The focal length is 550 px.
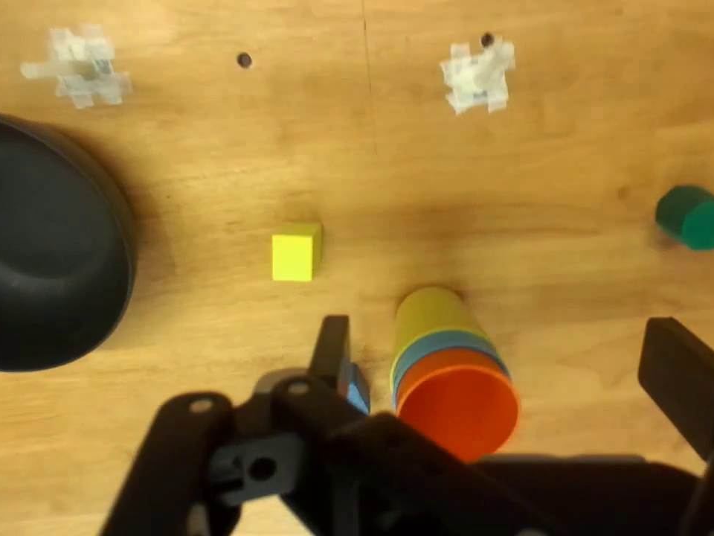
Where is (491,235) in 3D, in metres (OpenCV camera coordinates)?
(0.103, -0.025, 0.411)

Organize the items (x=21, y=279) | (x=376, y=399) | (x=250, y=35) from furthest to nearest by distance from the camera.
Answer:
(x=376, y=399)
(x=21, y=279)
(x=250, y=35)

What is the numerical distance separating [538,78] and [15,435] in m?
0.51

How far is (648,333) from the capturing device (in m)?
0.15

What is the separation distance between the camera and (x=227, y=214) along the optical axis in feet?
1.32

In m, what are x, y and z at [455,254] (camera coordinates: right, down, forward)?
(0.076, -0.011, 0.417)

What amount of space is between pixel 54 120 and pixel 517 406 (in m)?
0.35

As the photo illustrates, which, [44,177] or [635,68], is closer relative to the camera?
[635,68]

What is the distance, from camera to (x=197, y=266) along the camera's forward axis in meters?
0.42

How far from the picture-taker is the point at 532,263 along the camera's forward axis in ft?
1.38

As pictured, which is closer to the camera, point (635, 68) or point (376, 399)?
point (635, 68)

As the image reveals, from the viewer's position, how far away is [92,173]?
335 millimetres

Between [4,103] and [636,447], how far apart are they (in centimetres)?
57.8

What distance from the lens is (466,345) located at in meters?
0.33

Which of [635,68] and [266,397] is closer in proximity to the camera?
[266,397]

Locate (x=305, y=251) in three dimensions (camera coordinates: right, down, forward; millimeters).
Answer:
(-36, -11, 383)

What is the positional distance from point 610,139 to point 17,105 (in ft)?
1.32

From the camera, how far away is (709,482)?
3.05 inches

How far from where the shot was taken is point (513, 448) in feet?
1.63

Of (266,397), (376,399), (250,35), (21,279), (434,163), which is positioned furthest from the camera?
(376,399)

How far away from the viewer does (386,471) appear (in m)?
0.08

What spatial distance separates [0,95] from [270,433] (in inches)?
14.33

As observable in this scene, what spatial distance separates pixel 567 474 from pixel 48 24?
39.3cm
